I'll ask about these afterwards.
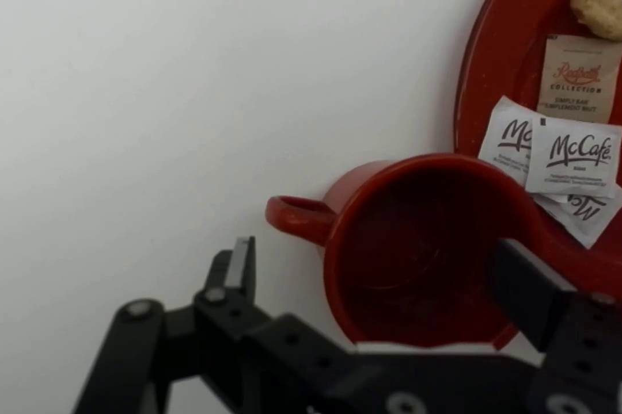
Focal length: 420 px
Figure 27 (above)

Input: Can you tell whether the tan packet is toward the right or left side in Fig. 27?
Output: right
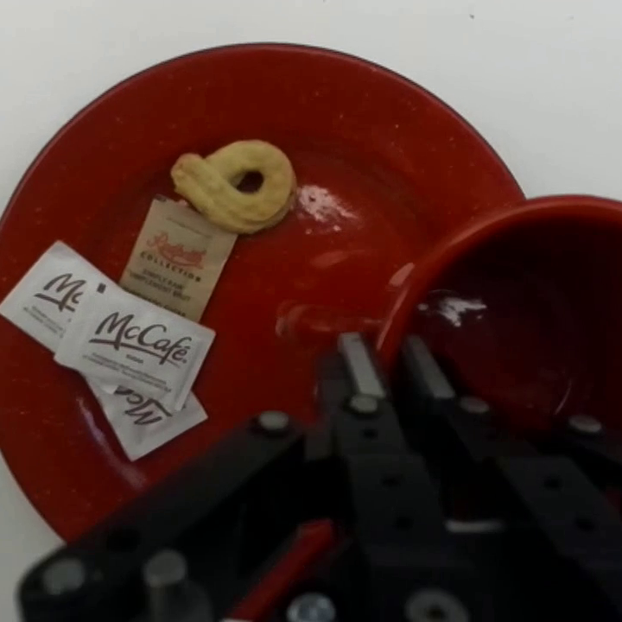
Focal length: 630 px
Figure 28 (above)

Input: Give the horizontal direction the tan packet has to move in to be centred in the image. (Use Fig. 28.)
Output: right
